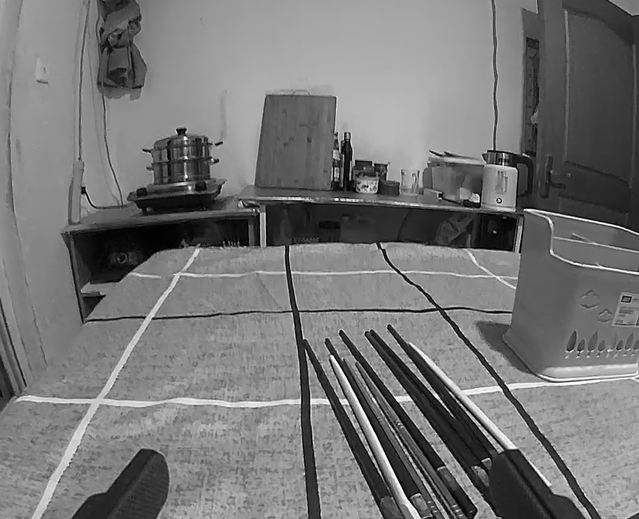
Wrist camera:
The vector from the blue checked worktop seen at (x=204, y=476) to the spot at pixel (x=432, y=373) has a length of 8 inches.
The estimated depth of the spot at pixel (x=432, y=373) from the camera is 12 inches.
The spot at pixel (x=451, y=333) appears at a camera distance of 15 inches.
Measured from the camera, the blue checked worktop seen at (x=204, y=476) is 8 inches away.
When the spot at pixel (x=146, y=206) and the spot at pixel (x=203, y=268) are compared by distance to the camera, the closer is the spot at pixel (x=203, y=268).
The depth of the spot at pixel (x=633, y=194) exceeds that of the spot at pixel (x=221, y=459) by 53 inches.
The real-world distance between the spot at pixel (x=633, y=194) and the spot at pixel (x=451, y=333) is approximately 77 inches.
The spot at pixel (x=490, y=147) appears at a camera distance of 71 inches.
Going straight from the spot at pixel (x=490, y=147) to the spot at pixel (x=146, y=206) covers 62 inches.
